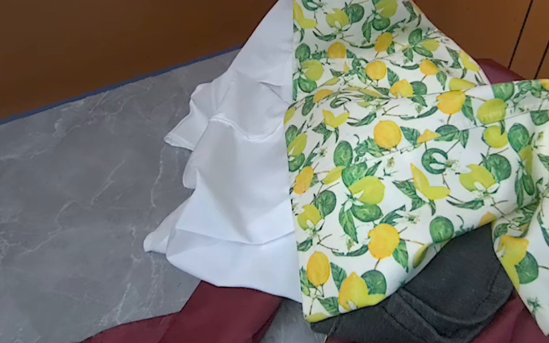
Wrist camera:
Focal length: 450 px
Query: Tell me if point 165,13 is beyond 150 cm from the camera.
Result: No.
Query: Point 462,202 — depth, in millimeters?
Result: Roughly 305 mm.
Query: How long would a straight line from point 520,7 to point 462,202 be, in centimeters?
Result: Roughly 32.6 cm.
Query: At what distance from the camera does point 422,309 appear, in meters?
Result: Roughly 0.286 m.
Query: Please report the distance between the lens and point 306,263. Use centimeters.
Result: Roughly 33.8 cm.
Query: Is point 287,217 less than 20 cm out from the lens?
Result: No.
